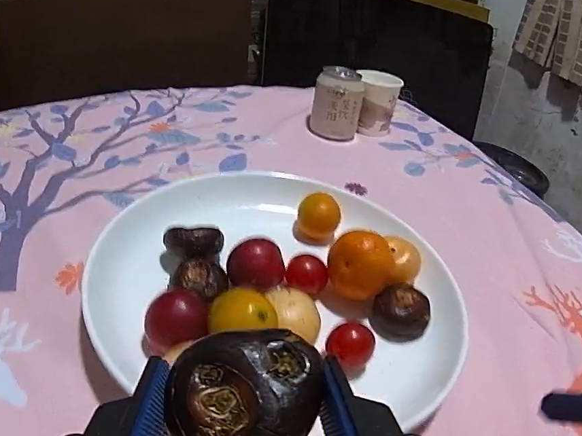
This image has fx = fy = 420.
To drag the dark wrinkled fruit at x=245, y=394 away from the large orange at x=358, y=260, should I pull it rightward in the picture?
No.
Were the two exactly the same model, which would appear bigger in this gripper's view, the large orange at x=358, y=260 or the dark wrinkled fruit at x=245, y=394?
The dark wrinkled fruit.
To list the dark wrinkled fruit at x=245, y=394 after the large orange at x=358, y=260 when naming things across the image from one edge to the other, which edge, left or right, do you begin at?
Right.
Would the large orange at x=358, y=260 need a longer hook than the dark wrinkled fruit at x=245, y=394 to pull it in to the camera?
Yes.
